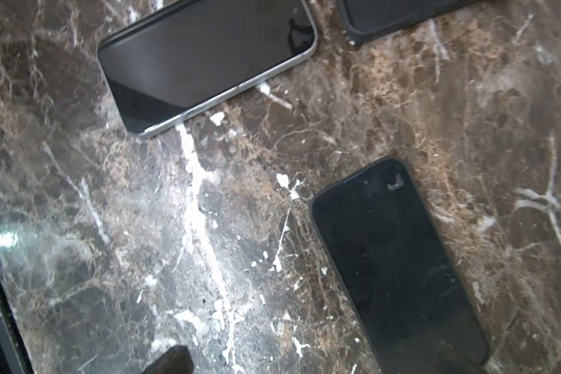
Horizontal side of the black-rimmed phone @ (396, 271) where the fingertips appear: left
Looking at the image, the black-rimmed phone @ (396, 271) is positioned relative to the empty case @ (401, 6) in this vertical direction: down.
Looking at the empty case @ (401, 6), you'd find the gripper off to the left in this shot.
